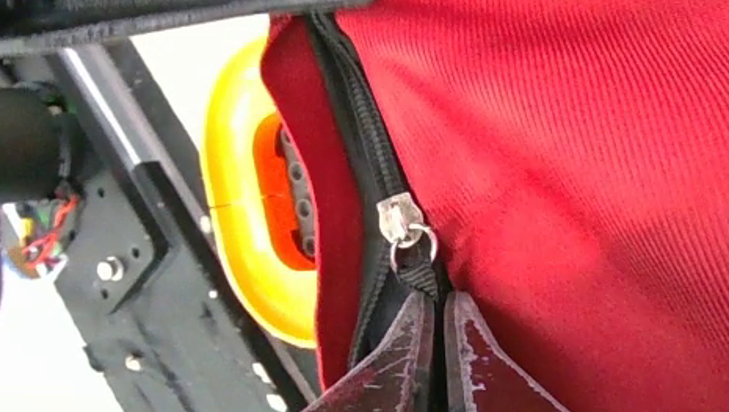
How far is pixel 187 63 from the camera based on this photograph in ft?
1.133

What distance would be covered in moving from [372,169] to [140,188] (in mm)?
255

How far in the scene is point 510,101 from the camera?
0.137 meters

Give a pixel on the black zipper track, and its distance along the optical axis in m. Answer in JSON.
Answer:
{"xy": [353, 96], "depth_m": 0.156}

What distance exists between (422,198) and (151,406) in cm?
29.8

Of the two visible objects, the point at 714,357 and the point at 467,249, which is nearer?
the point at 714,357

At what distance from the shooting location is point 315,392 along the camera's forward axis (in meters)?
0.337

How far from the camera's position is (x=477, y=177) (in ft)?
0.460

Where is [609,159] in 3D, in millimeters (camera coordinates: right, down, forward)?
(47, -9, 124)

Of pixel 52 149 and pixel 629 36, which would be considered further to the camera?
pixel 52 149

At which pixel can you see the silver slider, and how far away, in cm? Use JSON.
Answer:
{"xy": [400, 216], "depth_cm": 14.6}

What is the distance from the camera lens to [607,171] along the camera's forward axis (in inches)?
4.88

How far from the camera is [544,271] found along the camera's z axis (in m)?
0.132

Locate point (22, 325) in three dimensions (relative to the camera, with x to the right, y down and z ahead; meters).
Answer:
(-0.218, 0.077, 0.471)

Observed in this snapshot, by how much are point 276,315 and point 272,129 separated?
79mm

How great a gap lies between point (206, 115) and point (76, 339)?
208mm

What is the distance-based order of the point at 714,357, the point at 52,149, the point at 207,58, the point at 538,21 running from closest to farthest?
the point at 714,357 → the point at 538,21 → the point at 207,58 → the point at 52,149

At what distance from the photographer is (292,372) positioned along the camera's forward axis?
34.6 cm

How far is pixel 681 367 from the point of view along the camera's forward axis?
0.391ft
